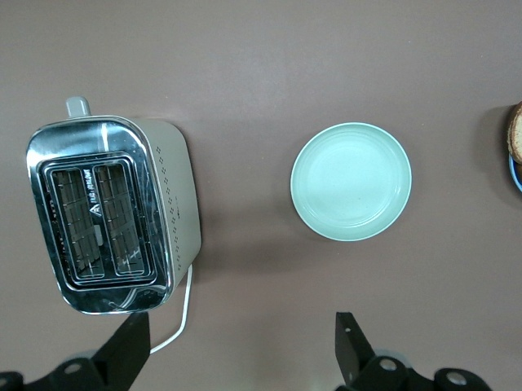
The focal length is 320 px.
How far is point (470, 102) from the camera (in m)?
0.51
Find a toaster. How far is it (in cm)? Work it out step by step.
Position in the image: (111, 178)
Edges: (39, 218), (194, 186)
Span in the image = sqrt((194 - 39)^2 + (218 - 186)^2) = 158 px
Actual span: about 20.7 cm
Depth = focal length * actual span / span in the image = 320 * 20.7 / 158 = 41.9 cm
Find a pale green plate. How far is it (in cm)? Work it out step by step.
Position in the image: (351, 181)
Edges: (296, 209), (405, 154)
Span in the image = sqrt((405 - 296)^2 + (209 - 154)^2) = 122 px
Actual span: about 19.8 cm
Depth = focal length * actual span / span in the image = 320 * 19.8 / 122 = 51.9 cm
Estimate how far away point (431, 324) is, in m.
0.59
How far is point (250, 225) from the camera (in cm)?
56.1
